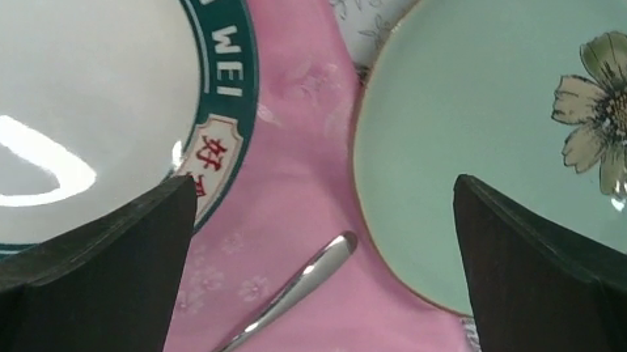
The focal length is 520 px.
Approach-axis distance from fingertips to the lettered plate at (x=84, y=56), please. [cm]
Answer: 8.4 centimeters
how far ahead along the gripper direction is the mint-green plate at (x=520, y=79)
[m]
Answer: 0.125 meters
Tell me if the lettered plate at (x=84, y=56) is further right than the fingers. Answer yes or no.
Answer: no
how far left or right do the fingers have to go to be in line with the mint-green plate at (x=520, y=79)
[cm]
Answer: 11.0 centimeters to the right
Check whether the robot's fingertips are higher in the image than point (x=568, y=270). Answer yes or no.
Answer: yes
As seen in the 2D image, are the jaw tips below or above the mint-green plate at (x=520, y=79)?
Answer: below
